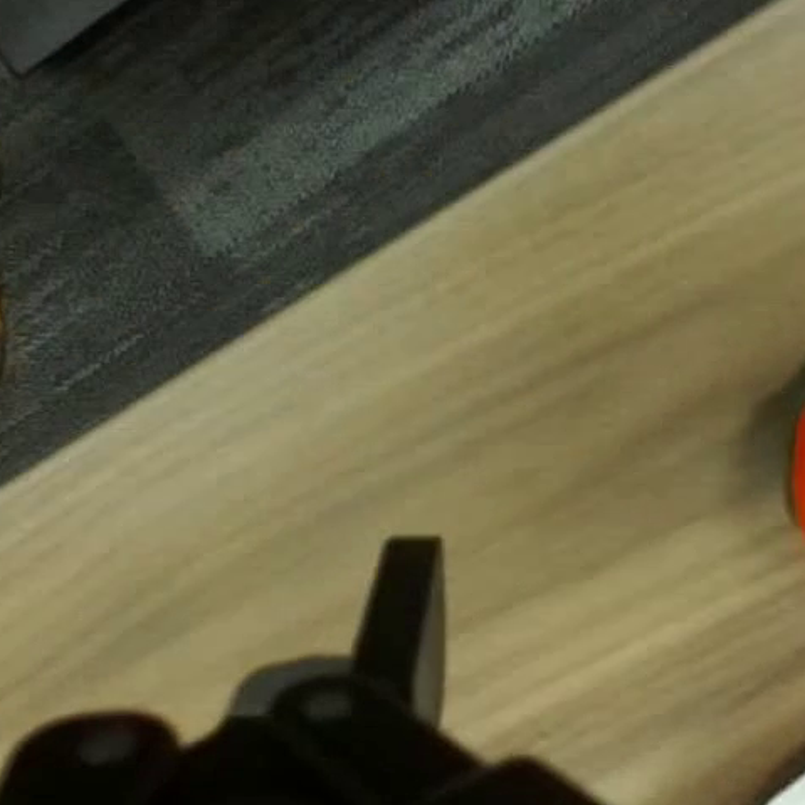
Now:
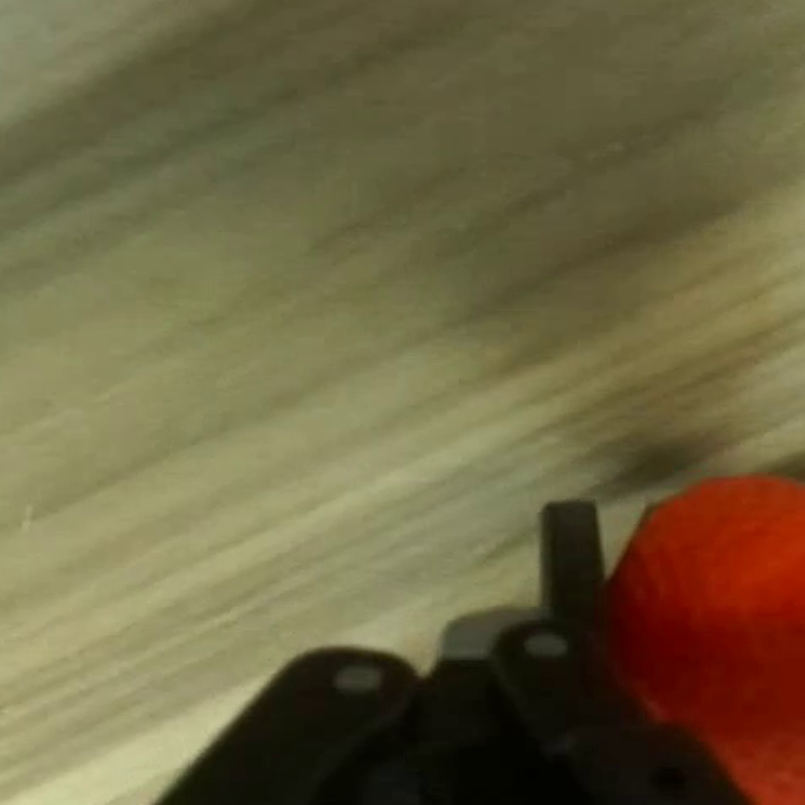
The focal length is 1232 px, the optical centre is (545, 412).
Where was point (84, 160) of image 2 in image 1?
[480, 389]
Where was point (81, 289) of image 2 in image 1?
[467, 479]
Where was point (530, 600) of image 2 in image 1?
[778, 739]
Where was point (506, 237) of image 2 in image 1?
[758, 439]
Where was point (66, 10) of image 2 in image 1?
[479, 293]
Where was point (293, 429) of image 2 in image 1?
[602, 586]
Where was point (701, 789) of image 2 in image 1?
on the gripper
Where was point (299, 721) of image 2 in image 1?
on the gripper
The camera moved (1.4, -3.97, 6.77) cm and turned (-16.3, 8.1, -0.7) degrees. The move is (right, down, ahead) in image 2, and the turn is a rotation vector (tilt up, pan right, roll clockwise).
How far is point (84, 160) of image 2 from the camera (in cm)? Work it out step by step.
Same point in image 1: (480, 389)
Lens distortion: small
Corrected for the turn = (480, 389) rotated by (16.3, -8.1, 0.7) degrees = (297, 20)
Disparity in x = 297 - 84 = 213 px
Pixels from centre = 297 - 545 = -248 px
Depth = (focal length * move right - pixels from centre * move ahead) / disparity = (1232 * 1.4 - (-248) * 6.77) / 213 = (1724.8 - (-1678.96)) / 213 = 3403.76 / 213 = 16.0 cm
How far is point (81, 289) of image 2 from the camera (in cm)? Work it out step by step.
Same point in image 1: (467, 479)
Lens distortion: small
Corrected for the turn = (467, 479) rotated by (16.3, -8.1, 0.7) degrees = (285, 118)
Disparity in x = 285 - 81 = 204 px
Pixels from centre = 285 - 545 = -260 px
Depth = (focal length * move right - pixels from centre * move ahead) / disparity = (1232 * 1.4 - (-260) * 6.77) / 204 = (1724.8 - (-1760.2)) / 204 = 3485 / 204 = 17.1 cm
